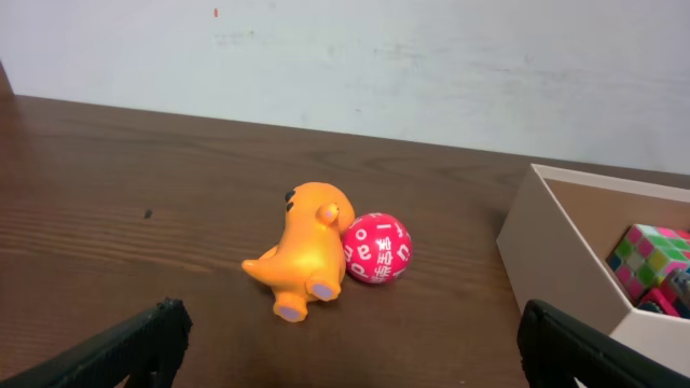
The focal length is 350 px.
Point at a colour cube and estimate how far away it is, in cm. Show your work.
Position in the image: (652, 249)
Edge pixels: (634, 225), (666, 275)
Size in the image = √((666 − 634)² + (275 − 225)²) = 59 px
Actual size ≈ 5.8 cm
Depth = focal length × actual size ÷ size in the image = 350 × 5.8 ÷ 59 = 34.4 cm
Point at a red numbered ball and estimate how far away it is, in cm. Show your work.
Position in the image: (377, 241)
Edge pixels: (372, 213), (383, 281)
Size in the image = √((383 − 372)² + (281 − 213)²) = 69 px
Actual size ≈ 5.9 cm
Depth = focal length × actual size ÷ size in the image = 350 × 5.9 ÷ 69 = 29.9 cm
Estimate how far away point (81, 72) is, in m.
0.568
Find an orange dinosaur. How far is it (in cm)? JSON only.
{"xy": [300, 267], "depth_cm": 25.4}
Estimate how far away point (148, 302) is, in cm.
28.0
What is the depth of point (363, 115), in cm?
59.6
